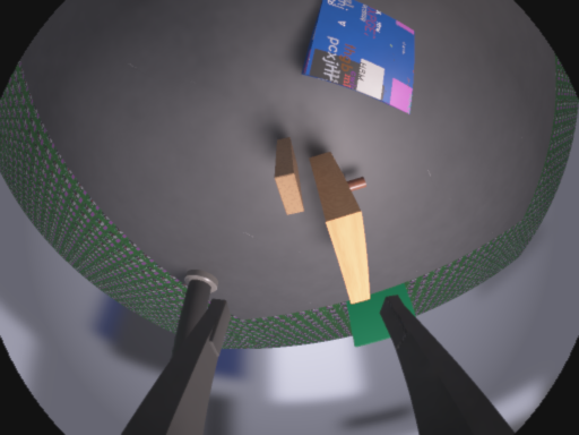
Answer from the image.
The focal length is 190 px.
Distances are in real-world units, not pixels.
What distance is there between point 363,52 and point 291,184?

roughly 6 in

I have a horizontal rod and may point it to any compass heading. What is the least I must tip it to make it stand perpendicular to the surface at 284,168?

roughly 0 deg

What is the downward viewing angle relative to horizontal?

roughly 49 deg

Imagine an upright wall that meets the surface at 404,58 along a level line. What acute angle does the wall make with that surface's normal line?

roughly 23 deg

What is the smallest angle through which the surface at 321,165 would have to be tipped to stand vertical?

roughly 0 deg

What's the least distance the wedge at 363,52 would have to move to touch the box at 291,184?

roughly 3 in

